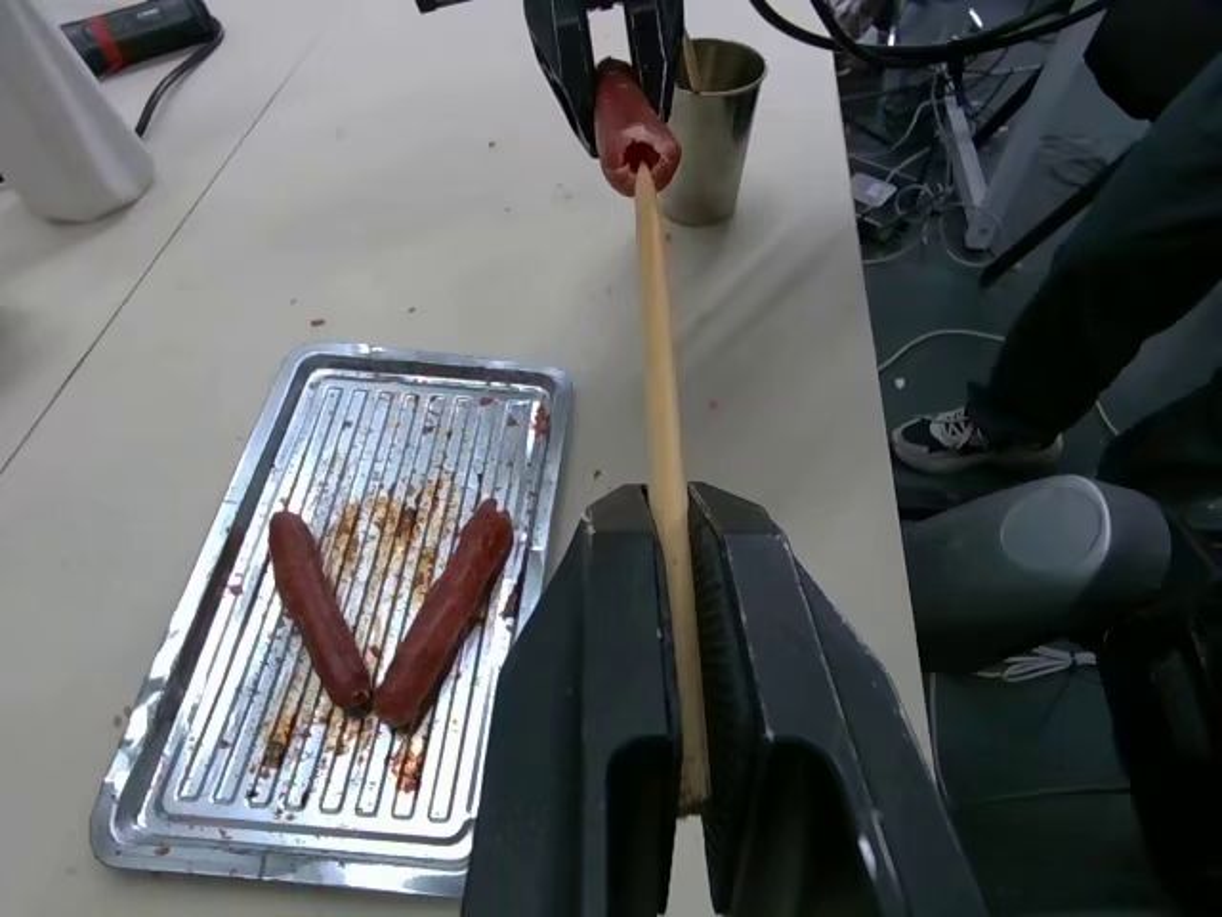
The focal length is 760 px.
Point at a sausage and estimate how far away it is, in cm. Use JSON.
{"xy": [422, 660], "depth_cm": 26.0}
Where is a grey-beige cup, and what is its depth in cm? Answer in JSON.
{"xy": [711, 119], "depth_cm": 38.4}
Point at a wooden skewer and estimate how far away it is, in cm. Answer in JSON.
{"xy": [669, 486], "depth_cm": 9.3}
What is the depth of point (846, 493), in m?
0.311
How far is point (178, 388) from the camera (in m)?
0.368
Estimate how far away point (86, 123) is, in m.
0.425
